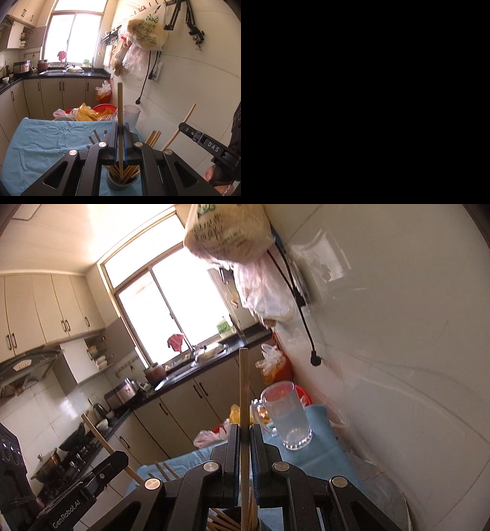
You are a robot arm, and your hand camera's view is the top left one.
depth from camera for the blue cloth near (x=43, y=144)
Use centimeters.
I'd estimate 27.2cm.
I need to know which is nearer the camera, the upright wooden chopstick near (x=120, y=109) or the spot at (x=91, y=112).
Going with the upright wooden chopstick near (x=120, y=109).
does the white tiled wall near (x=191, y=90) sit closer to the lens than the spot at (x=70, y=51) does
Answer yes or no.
yes
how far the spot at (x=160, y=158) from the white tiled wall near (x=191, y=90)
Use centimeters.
Best guess: 39.7cm.
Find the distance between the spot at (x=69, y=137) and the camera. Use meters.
Its depth is about 0.365m.
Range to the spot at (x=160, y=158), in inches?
Roughly 2.4in.
